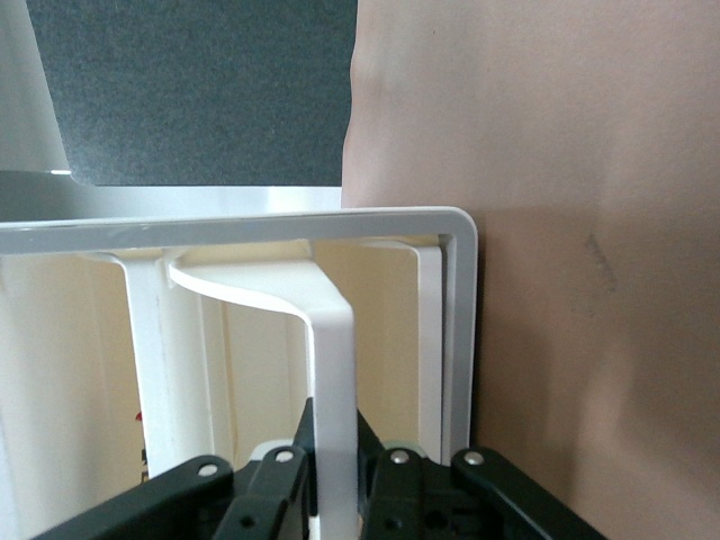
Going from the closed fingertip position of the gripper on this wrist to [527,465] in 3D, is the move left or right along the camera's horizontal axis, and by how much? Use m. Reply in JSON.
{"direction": "right", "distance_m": 0.079}

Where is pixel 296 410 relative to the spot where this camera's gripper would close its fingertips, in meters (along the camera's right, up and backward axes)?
(-0.035, -0.030, -0.132)

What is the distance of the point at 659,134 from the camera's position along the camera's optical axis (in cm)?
11.4

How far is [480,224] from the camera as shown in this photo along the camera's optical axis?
0.218 metres

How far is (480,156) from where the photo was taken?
0.709 ft

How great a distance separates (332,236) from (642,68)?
0.124 m

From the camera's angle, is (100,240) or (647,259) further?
(100,240)

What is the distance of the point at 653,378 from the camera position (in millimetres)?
118

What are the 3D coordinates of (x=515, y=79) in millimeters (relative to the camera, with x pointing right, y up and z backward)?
(64, 82, -181)

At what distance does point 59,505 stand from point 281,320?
0.151 meters

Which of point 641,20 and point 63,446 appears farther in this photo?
point 63,446

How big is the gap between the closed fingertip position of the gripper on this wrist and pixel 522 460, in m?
0.083

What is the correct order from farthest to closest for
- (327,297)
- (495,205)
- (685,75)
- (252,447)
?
1. (252,447)
2. (495,205)
3. (327,297)
4. (685,75)

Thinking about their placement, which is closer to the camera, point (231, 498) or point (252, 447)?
point (231, 498)

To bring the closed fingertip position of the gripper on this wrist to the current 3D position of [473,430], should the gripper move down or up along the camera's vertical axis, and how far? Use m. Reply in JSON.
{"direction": "down", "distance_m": 0.021}

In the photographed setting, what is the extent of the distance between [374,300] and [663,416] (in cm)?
14.8

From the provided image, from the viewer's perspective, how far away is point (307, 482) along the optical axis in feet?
0.398

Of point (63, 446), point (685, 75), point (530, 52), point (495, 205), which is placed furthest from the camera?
point (63, 446)

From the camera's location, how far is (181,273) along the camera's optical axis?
0.170m

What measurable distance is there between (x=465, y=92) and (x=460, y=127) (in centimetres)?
1.8

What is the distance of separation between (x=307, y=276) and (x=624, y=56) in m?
0.123

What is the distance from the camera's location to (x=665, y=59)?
0.111 m

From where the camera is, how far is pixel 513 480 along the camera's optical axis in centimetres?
10.3

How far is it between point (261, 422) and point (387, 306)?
0.449 ft

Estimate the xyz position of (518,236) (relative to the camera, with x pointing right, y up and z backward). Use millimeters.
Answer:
(65, 16, -184)

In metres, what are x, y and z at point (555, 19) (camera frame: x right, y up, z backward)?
(0.069, 0.092, -0.155)

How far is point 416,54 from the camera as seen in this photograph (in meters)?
0.308
